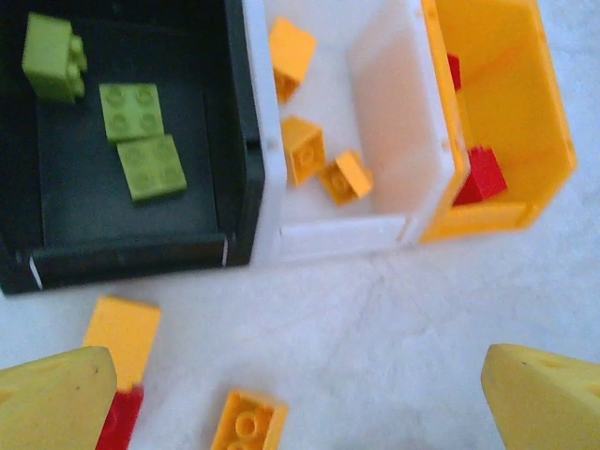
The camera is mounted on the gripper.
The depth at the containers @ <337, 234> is 22.7 centimeters.
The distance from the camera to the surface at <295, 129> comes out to 24.8 centimeters.
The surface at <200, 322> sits 23.0 centimeters from the camera.
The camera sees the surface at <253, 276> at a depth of 24.7 centimeters.
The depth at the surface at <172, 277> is 22.9 centimeters.
